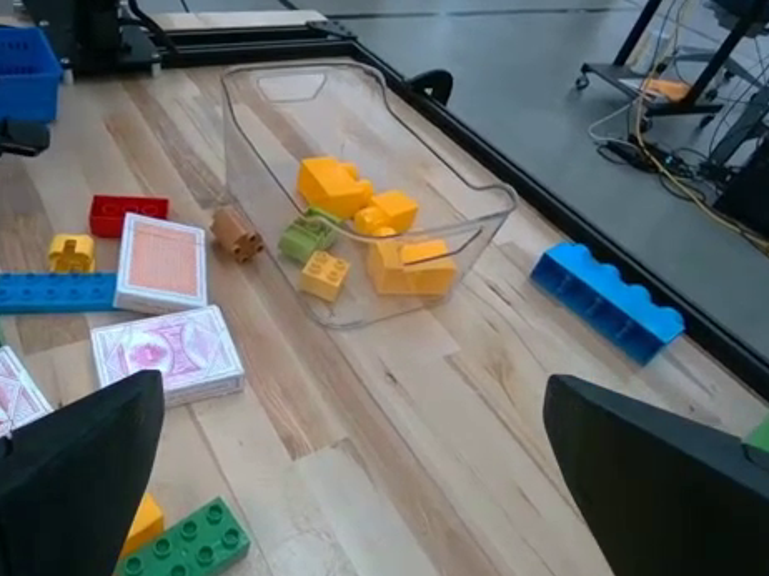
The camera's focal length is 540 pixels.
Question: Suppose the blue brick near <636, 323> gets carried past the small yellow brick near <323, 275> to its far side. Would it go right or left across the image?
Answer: left

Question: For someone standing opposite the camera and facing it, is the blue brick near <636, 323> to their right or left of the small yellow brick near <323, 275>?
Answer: left

